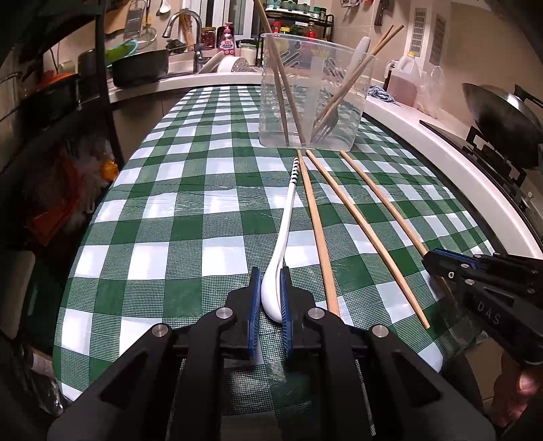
[request] Depth estimate for the spot at [172, 219], please. Give it in mm.
[reply] 160 millimetres or so.
[request] quick q: the spot at [375, 215] under 100 millimetres from the cam?
[reply] no
[request] Along the viewing direction, how far away is the spot at [393, 257]? Give it in mm.
[reply] About 152 millimetres.
[request] the depth at the spot at [204, 199]? Give it in mm.
[reply] The spot at [204, 199] sits about 181 millimetres away.
[request] How far does the spot at [347, 179] lie from the point of view of this shot? Give it in mm.
[reply] I'd estimate 227 millimetres.
[request] the depth at the spot at [157, 159]? Give it in mm.
[reply] About 226 millimetres.
[request] Find the distance between the spot at [325, 90] and the camera. Give it in mm.
[reply] About 225 millimetres from the camera.
